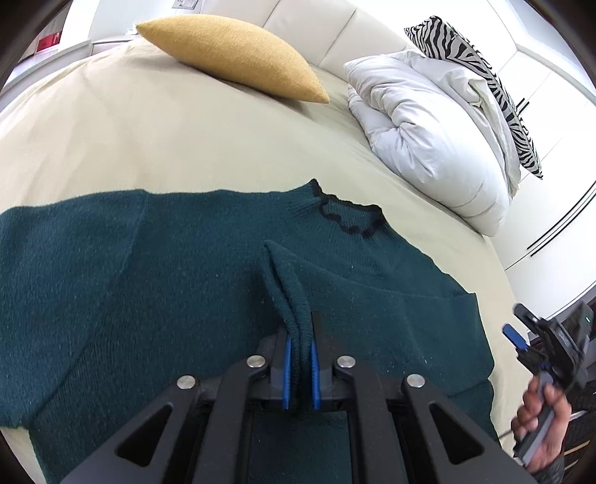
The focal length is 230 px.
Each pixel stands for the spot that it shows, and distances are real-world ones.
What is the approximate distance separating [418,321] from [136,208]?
0.832ft

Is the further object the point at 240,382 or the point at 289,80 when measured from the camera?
the point at 289,80

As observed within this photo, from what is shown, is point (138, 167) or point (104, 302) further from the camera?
point (138, 167)

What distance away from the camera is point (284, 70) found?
288 millimetres

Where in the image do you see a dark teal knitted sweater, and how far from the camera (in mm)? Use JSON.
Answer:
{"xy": [178, 282], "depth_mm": 110}

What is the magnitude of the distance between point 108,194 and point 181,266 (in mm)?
70

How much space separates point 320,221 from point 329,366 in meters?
0.138

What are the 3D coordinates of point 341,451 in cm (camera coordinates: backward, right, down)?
(-10.0, 2.6, 11.9)

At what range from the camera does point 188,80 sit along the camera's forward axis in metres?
0.241

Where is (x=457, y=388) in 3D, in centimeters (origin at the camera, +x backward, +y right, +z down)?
(-18.3, 18.4, 15.1)

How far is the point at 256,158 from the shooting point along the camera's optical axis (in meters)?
0.202

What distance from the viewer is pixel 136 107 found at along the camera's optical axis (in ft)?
0.519

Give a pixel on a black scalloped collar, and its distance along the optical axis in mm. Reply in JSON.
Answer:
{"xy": [349, 220], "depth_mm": 215}

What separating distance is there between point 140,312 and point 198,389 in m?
0.056

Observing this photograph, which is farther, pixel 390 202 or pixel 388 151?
pixel 388 151

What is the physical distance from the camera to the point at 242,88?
0.309 m

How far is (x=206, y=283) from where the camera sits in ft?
0.394

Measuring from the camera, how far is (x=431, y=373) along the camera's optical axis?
17.5 centimetres

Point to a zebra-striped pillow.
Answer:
[447,44]

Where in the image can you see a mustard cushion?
[230, 56]

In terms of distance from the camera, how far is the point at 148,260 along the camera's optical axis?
0.105m

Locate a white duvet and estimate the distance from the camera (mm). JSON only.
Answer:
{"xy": [428, 134], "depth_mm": 318}
